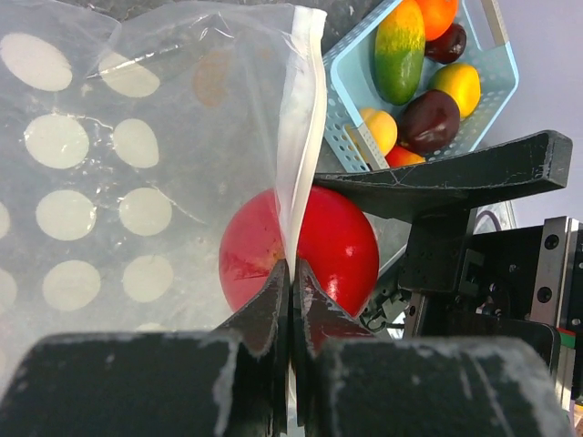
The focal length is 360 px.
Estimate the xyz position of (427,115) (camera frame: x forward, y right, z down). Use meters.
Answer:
(0.439, 0.162, -0.127)

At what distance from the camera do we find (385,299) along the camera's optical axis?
50.5cm

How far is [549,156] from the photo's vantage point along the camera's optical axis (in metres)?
0.124

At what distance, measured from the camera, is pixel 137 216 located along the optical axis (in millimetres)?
320

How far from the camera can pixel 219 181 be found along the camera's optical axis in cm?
35.1

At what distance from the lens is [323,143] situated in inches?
16.71

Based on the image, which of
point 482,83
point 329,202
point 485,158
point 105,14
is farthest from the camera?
point 482,83

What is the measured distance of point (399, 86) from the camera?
42.9 cm

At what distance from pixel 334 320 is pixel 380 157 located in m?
0.310

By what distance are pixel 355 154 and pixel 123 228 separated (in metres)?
0.250

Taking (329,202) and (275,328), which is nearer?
(275,328)

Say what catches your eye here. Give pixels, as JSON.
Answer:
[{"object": "zipper", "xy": [317, 109]}]

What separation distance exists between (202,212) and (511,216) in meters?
0.626

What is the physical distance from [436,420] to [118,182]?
0.330m

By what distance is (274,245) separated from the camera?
156mm

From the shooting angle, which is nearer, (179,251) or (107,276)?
(107,276)

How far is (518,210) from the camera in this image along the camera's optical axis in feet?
2.261

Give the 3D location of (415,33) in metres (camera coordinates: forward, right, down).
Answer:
(0.406, 0.137, -0.213)
